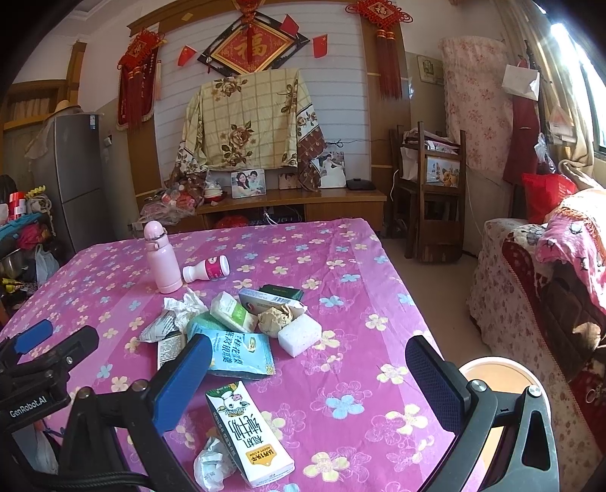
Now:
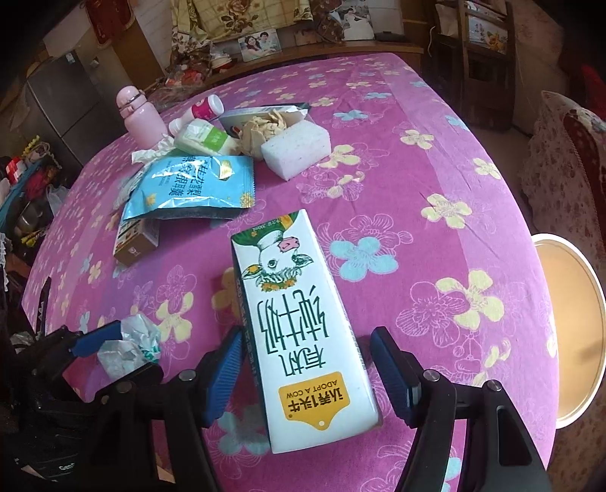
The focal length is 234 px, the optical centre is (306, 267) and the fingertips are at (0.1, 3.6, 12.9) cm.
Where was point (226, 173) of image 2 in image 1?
[253, 347]
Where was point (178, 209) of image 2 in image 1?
[229, 372]
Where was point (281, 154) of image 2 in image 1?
[293, 342]
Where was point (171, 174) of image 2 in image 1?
[219, 343]
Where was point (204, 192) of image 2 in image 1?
[244, 362]
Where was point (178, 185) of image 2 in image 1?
[225, 353]
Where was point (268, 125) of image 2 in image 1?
[281, 316]
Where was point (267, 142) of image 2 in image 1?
[282, 331]
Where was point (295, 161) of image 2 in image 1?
[301, 346]
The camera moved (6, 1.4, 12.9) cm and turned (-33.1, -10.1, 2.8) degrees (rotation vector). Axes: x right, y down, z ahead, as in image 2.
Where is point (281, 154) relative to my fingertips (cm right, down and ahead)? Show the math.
Match in image 1: (293, 342)
Lens distortion: small
Corrected for the turn = (293, 342) rotated by (33.1, 10.1, -2.8) degrees = (336, 202)
Shift in x = 336 - 281 = 55 px
Pixels from centre = 336 - 306 = 30 px
Depth = (focal length · move right - pixels from centre · move ahead) / shift = (234 · 6 - 30 · 12.9) / 55 = (1404 - 387) / 55 = 1017 / 55 = 18.5 cm
Right of the camera ≈ -2.2 cm
Down from the camera ≈ -9.8 cm
From the fingertips = (right, down, depth) - fingertips = (-2.2, -9.8, 18.5) - (0.1, 3.6, 12.9) = (-2.3, -13.4, 5.6) cm
If I closed now, would that point be between the fingertips? no
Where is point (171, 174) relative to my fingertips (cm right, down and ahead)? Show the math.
Match in image 1: (219, 343)
Lens distortion: too large to triangulate
Estimated depth ≈ 16.8 cm
Right of the camera ≈ -11.9 cm
Down from the camera ≈ -8.2 cm
From the fingertips = (right, down, depth) - fingertips = (-11.9, -8.2, 16.8) - (0.1, 3.6, 12.9) = (-12.0, -11.8, 3.9) cm
If I closed now, would that point be between the fingertips? no
